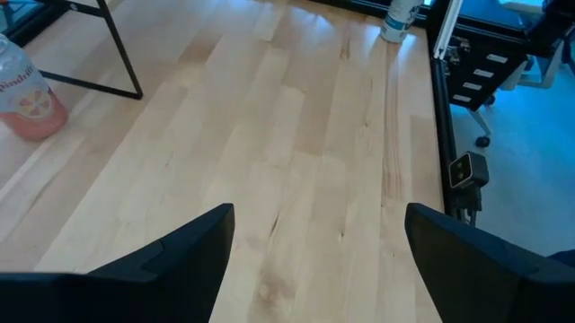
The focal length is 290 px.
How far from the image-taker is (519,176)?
1.55 m

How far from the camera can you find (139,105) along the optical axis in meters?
0.45

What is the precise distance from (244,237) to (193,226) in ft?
0.94

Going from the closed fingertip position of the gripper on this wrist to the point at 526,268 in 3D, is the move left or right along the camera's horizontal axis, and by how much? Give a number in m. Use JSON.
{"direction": "right", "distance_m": 0.039}

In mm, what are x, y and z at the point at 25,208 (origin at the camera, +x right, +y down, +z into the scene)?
(-315, 53, 343)

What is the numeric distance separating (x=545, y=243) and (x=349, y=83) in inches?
57.76

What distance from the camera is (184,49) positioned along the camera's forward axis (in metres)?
0.53

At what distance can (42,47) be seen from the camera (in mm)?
486

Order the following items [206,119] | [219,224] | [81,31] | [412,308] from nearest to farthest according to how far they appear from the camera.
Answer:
[219,224], [412,308], [206,119], [81,31]

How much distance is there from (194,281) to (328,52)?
57.3 cm

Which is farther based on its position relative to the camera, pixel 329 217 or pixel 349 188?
pixel 349 188

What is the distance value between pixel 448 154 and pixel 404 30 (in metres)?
0.30

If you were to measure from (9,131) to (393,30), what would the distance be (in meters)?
0.68

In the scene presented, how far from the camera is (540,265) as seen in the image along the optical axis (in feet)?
0.20

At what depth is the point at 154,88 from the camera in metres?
0.47

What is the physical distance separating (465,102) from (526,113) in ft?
4.84

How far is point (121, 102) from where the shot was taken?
1.460 feet

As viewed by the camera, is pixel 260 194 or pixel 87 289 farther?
pixel 260 194

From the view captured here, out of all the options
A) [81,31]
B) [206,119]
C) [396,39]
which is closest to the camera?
[206,119]

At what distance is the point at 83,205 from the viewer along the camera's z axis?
1.160ft

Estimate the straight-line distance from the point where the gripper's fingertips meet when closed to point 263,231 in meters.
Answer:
0.27

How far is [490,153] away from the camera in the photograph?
161.5cm

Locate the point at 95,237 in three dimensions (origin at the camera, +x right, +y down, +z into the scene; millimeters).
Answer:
(-227, 85, 336)

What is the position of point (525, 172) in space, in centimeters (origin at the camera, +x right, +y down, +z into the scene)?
(128.7, 4.5, 157.6)

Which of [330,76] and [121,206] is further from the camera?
[330,76]

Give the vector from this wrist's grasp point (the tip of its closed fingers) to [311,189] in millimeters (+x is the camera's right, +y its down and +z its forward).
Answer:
(19, 16, 297)

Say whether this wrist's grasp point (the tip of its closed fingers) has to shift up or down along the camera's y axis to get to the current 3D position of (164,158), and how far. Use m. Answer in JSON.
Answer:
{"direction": "up", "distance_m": 0.028}
